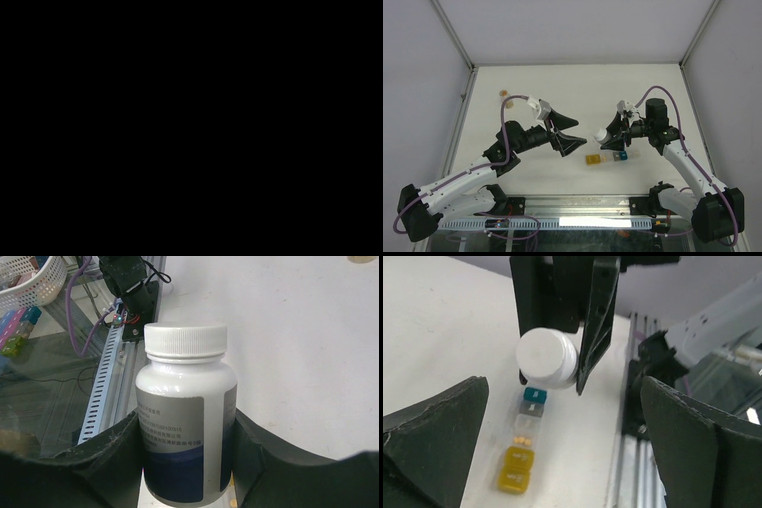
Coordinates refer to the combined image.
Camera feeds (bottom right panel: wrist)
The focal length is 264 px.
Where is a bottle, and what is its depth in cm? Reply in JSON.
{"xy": [545, 360], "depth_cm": 20.0}
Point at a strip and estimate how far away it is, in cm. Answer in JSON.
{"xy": [524, 443], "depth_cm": 41.4}
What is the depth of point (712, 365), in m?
0.667
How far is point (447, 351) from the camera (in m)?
0.512
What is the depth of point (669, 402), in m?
0.104
